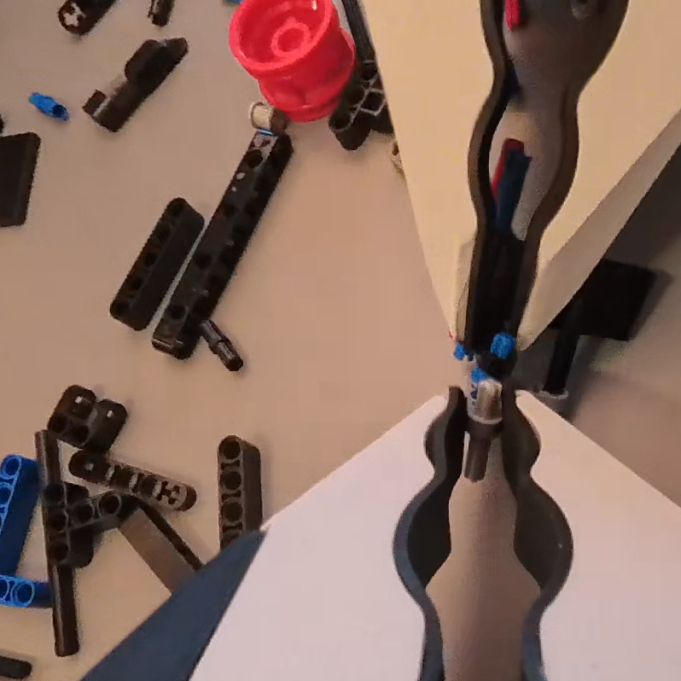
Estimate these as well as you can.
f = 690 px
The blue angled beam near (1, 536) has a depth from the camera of 0.199 metres.
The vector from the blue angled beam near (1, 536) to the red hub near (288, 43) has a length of 0.157 metres.
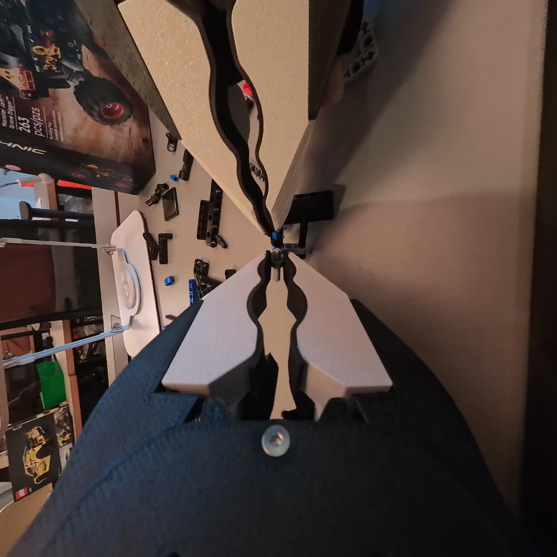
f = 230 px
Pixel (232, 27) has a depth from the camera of 0.075 metres.
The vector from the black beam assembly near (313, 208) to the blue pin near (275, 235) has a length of 0.032 metres.
